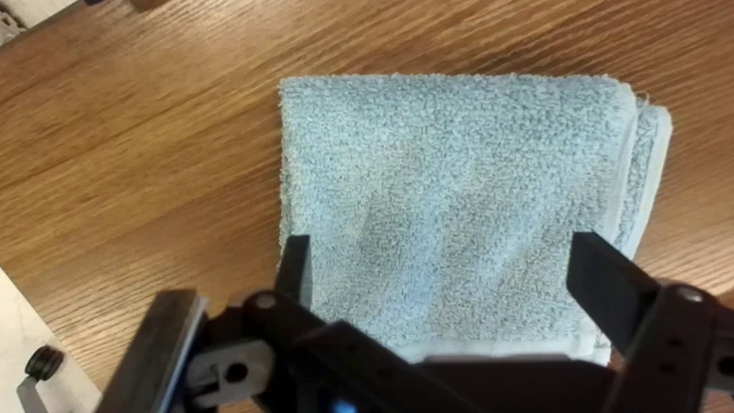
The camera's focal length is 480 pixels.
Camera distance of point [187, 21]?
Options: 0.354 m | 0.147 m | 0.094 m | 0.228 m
0.228 m

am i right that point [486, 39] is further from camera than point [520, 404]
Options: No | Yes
Yes

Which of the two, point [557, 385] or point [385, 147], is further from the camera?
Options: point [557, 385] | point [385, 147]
point [385, 147]

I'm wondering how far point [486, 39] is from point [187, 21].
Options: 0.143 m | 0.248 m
0.143 m

